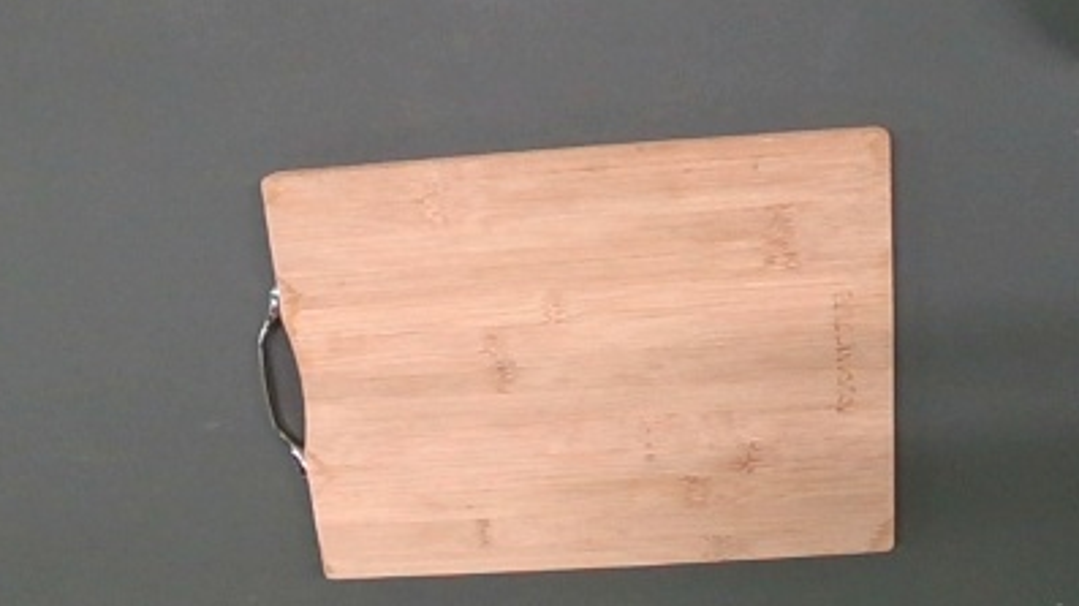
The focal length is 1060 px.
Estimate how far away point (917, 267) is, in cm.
56.6
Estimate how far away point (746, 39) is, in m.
0.541
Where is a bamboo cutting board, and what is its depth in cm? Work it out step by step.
Position in the image: (585, 346)
Edge pixels: (301, 378), (895, 338)
Size in pixels = √((895 − 301)² + (378 − 338)²) = 595 px
Physical size ≈ 32.6 cm
Depth = focal length × physical size ÷ size in pixels = 1060 × 32.6 ÷ 595 = 58.1 cm
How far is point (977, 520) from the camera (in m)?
0.600
